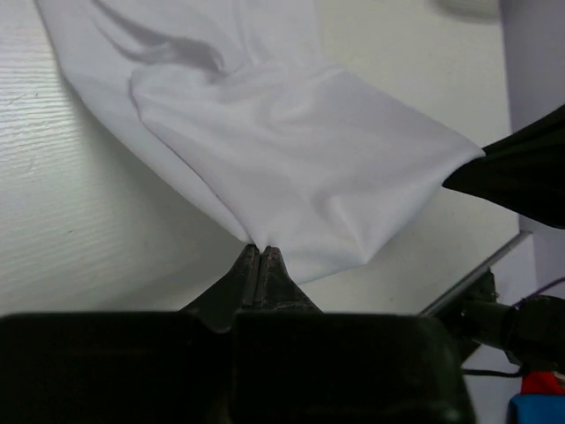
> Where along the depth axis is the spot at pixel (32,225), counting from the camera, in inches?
It's about 8.2 in away.
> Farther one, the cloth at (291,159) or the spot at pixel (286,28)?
The spot at pixel (286,28) is further.
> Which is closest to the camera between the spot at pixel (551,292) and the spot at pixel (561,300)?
The nearer one is the spot at pixel (561,300).
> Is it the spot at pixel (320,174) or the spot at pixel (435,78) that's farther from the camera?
The spot at pixel (435,78), I'd say.
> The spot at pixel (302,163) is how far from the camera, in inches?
It's about 9.4 in away.
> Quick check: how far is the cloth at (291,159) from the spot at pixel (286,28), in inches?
The distance is about 5.5 in.
